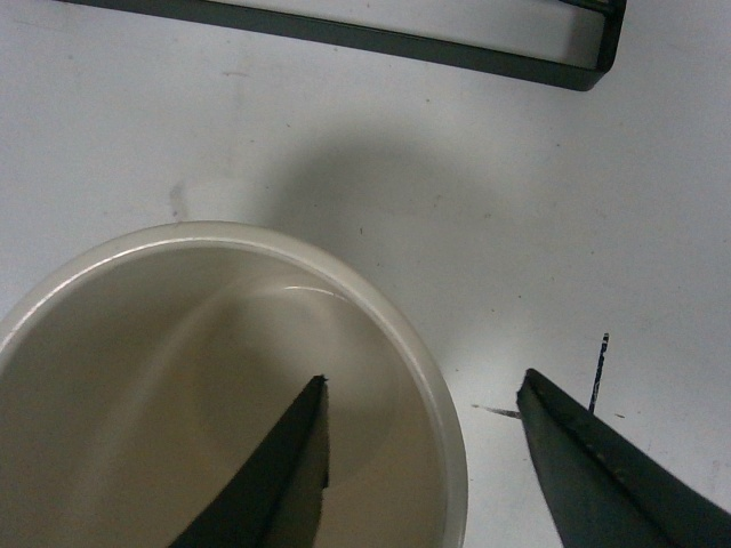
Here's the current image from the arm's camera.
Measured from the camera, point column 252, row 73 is 174 mm away.
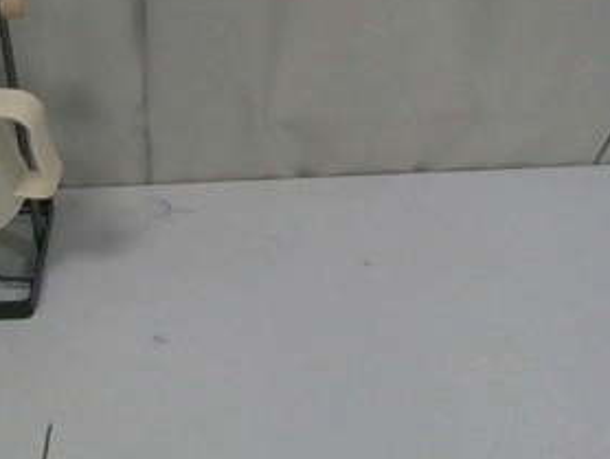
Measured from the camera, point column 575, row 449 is 453 mm away.
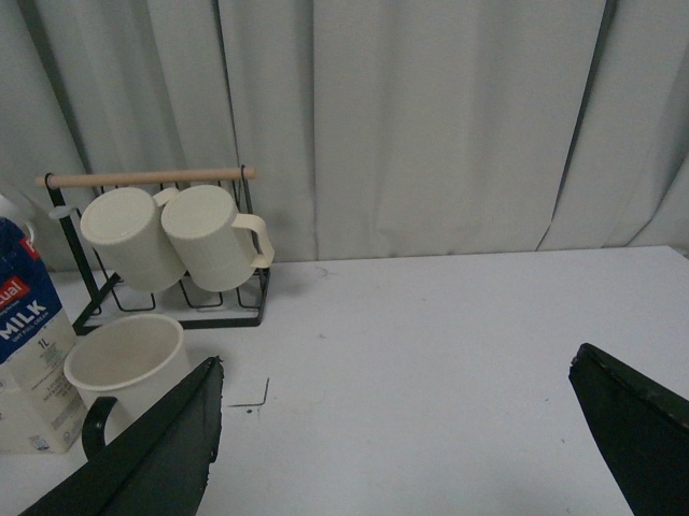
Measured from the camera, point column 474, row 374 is 450 mm away.
